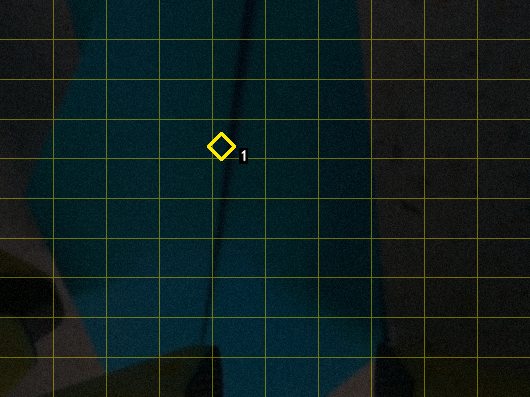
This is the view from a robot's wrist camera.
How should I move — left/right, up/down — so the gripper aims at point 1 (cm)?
left 2; up 3
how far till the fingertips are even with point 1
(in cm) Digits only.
3
